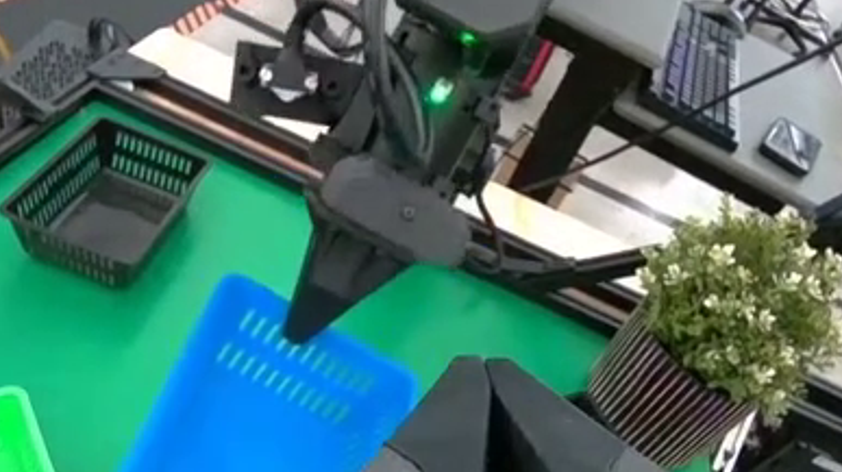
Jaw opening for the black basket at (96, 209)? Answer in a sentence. A grasp on the black basket at (96, 209) requires a jaw opening of about 11.0 centimeters.
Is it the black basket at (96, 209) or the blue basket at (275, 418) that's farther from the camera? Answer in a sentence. Between the black basket at (96, 209) and the blue basket at (275, 418), the greater distance from the camera belongs to the black basket.
